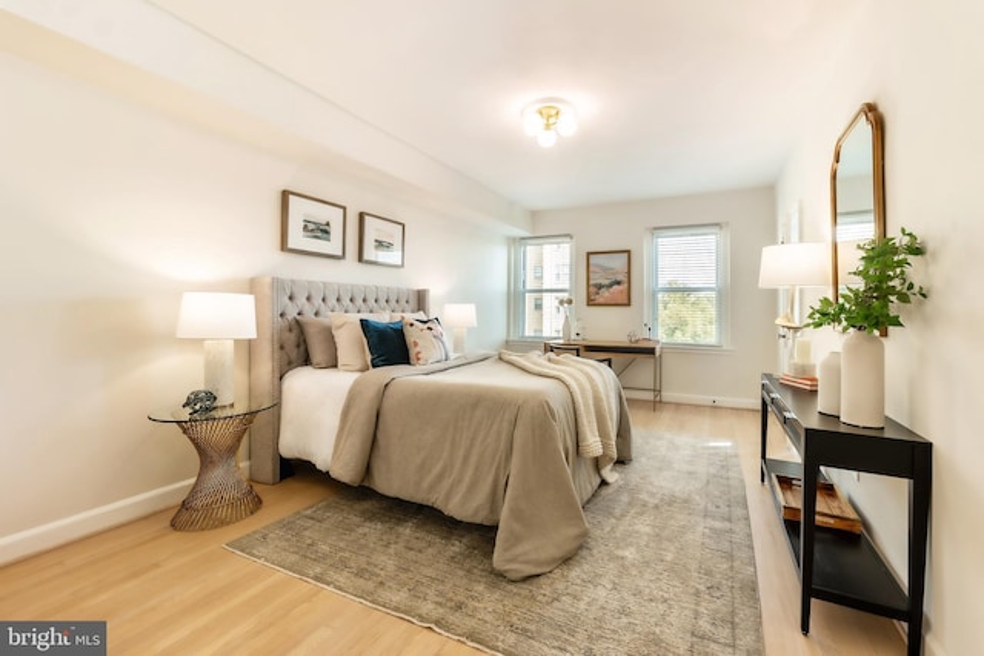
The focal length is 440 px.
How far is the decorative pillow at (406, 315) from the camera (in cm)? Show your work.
Opposite edges: (389, 316), (427, 315)
Actual span ≈ 31.8 cm
Span in the image = √((427 − 389)² + (316 − 315)²) = 38 px
Depth = focal length × actual span ÷ span in the image = 440 × 31.8 ÷ 38 = 368.2 cm
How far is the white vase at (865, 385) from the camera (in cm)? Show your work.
Opposite edges: (863, 330), (862, 427)
Actual span ≈ 32.7 cm
Span in the image = √((863 − 862)² + (427 − 330)²) = 97 px
Depth = focal length × actual span ÷ span in the image = 440 × 32.7 ÷ 97 = 148.3 cm
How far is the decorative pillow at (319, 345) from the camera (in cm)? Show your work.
Opposite edges: (312, 316), (323, 368)
Actual span ≈ 36.7 cm
Span in the image = √((323 − 312)² + (368 − 316)²) = 53 px
Depth = focal length × actual span ÷ span in the image = 440 × 36.7 ÷ 53 = 304.7 cm
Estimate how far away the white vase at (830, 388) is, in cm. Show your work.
Opposite edges: (829, 351), (828, 415)
Actual span ≈ 24.9 cm
Span in the image = √((829 − 828)² + (415 − 351)²) = 64 px
Depth = focal length × actual span ÷ span in the image = 440 × 24.9 ÷ 64 = 171.2 cm
